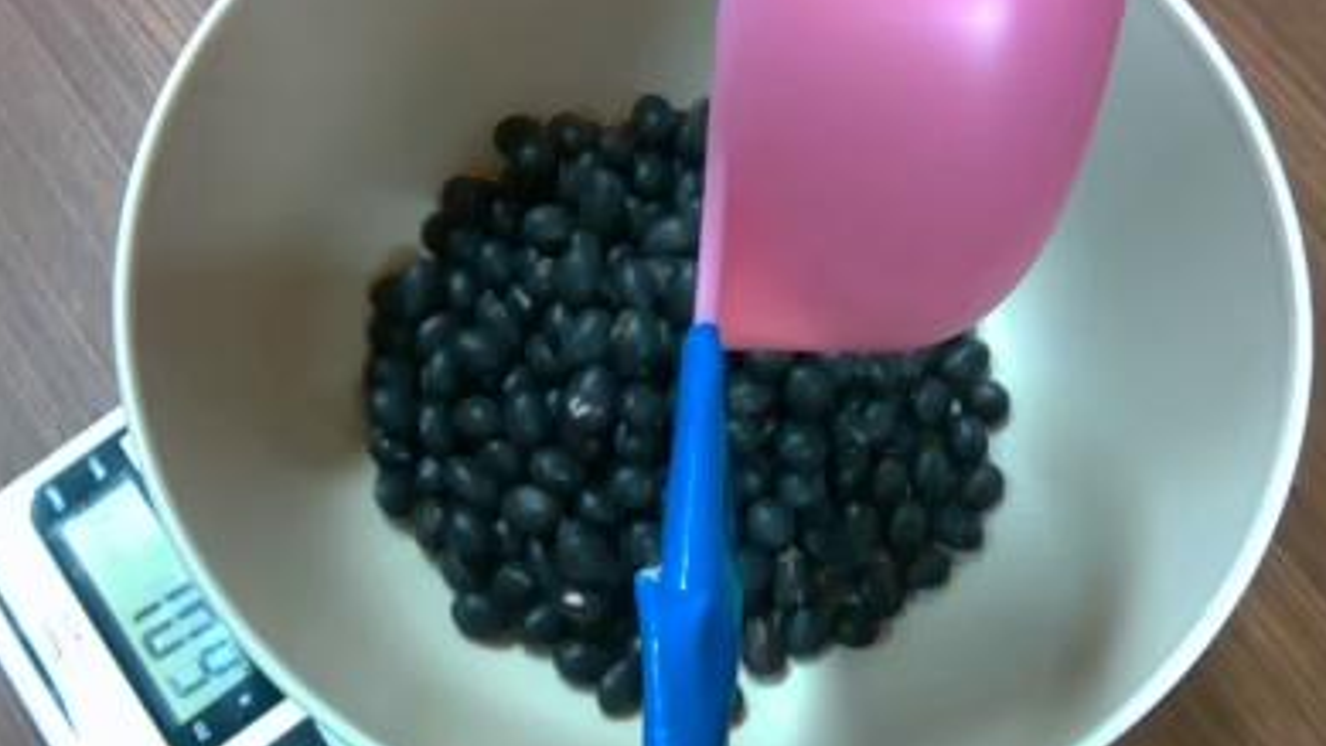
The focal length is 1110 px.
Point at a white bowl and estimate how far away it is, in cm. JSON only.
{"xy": [420, 22], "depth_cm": 18.9}
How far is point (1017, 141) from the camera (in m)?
0.11
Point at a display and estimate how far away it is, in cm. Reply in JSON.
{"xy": [185, 652], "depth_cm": 22.2}
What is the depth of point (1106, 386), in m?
0.20
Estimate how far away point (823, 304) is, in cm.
12.4
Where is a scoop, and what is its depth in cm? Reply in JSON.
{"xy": [918, 25], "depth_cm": 10.5}
